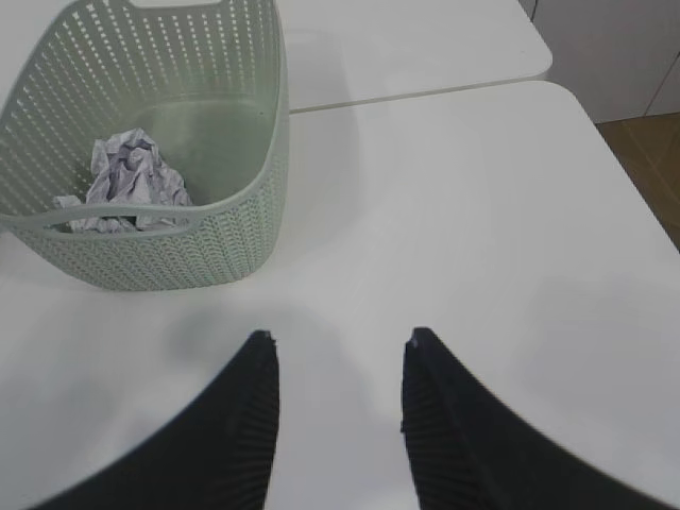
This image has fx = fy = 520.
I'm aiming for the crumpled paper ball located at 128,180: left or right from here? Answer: left
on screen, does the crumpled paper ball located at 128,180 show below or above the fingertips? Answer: above
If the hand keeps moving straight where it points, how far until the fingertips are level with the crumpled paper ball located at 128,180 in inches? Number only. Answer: 8.4
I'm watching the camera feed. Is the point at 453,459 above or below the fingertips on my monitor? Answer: below
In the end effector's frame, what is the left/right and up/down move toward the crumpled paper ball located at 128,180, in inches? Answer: 5.0 to the left, then 1.2 down
